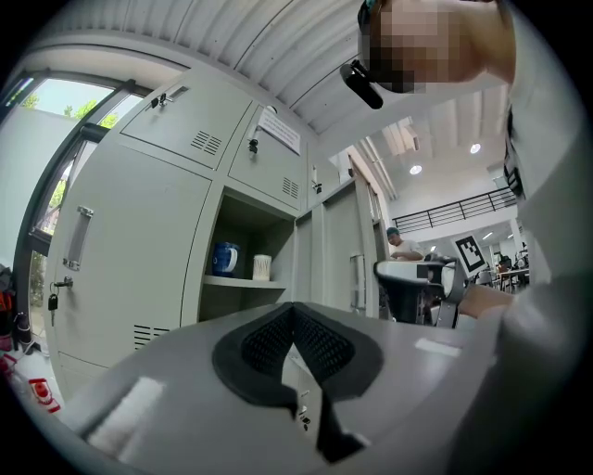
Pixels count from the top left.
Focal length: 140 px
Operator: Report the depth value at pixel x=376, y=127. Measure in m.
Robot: Maybe 1.154 meters.
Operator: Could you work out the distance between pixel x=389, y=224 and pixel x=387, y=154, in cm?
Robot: Around 285.2 centimeters.
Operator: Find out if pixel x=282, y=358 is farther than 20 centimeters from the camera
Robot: No.
